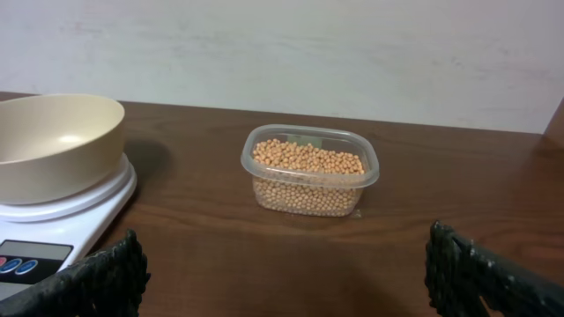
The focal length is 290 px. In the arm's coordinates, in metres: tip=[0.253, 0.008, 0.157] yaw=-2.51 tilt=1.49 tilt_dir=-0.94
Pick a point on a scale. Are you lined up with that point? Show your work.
Scale: at (51, 230)
Spot straight below the gripper: below the picture
Offset right in the picture ≈ -0.220 m
Offset up in the picture ≈ 0.143 m
Picture right, in the arm's axes = (cos(yaw), sin(yaw)) = (cos(-2.51), sin(-2.51)) = (-0.807, -0.590)
Picture up, in the arm's axes = (-sin(yaw), cos(yaw)) = (0.590, -0.807)
Move = offset right * picture right + offset up * picture up = -0.220 * (-0.807, -0.590) + 0.143 * (0.590, -0.807) = (0.262, 0.014) m
New position = tip + move = (0.253, 0.008) + (0.262, 0.014) = (0.515, 0.022) m
Length of the move = sqrt(0.262^2 + 0.014^2) = 0.262 m
Lined up (within 0.02 m)? 0.262 >= 0.02, so no
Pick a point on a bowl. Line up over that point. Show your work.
Bowl: at (62, 129)
Spot straight below the gripper: below the picture
Offset right in the picture ≈ -0.283 m
Offset up in the picture ≈ 0.272 m
Picture right, in the arm's axes = (cos(yaw), sin(yaw)) = (cos(-2.51), sin(-2.51)) = (-0.807, -0.590)
Picture up, in the arm's axes = (-sin(yaw), cos(yaw)) = (0.590, -0.807)
Move = offset right * picture right + offset up * picture up = -0.283 * (-0.807, -0.590) + 0.272 * (0.590, -0.807) = (0.389, -0.053) m
New position = tip + move = (0.253, 0.008) + (0.389, -0.053) = (0.642, -0.045) m
Length of the move = sqrt(0.389^2 + (-0.053)^2) = 0.393 m
Lined up already (within 0.02 m)? 0.393 >= 0.02, so no
